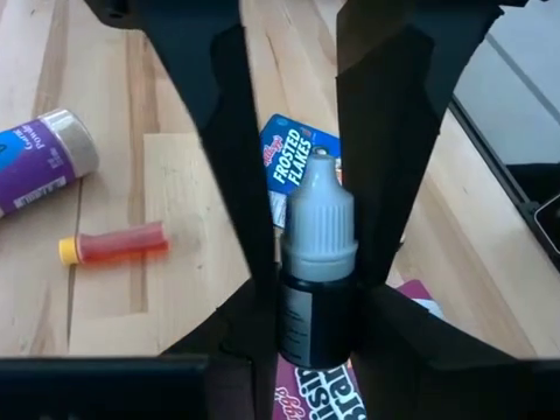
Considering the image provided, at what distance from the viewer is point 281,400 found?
7.06 inches

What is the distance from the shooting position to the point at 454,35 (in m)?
0.071

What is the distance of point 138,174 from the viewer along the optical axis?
0.290 metres

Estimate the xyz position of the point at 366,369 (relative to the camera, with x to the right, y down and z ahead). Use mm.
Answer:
(19, 35, 82)

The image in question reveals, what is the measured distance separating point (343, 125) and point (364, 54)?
18mm

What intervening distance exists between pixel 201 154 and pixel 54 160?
4.29 inches

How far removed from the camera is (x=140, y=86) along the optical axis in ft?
1.141

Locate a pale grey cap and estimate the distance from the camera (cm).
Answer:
(319, 226), 7.8 cm

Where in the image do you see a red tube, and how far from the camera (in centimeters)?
(116, 245), 24.0 centimeters

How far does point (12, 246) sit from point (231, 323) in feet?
0.772

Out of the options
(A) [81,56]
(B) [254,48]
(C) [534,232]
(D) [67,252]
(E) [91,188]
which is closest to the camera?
(D) [67,252]

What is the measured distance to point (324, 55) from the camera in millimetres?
435

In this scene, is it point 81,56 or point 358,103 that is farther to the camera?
point 81,56

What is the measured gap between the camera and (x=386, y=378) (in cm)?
7.2

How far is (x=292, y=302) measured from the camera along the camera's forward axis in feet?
0.273

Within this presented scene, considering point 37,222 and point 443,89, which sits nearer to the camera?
point 443,89

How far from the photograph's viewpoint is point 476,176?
359 millimetres

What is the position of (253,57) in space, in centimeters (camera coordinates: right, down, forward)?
(-2.8, -16.4, 40.8)

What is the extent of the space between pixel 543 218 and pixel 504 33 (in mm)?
2736
